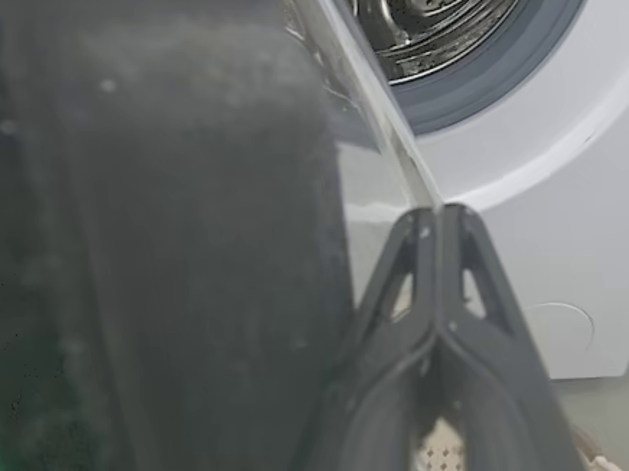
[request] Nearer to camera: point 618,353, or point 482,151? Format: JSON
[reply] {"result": "point 482,151"}
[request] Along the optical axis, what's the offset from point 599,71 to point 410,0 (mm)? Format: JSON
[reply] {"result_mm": 356}
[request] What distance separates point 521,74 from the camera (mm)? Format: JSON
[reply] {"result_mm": 545}
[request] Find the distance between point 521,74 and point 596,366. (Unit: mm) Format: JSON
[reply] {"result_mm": 358}
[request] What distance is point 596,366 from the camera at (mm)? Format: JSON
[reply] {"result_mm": 733}
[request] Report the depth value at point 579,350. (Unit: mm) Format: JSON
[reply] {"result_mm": 715}
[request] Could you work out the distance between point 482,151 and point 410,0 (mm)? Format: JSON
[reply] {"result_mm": 388}
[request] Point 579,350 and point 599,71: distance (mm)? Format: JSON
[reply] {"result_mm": 313}
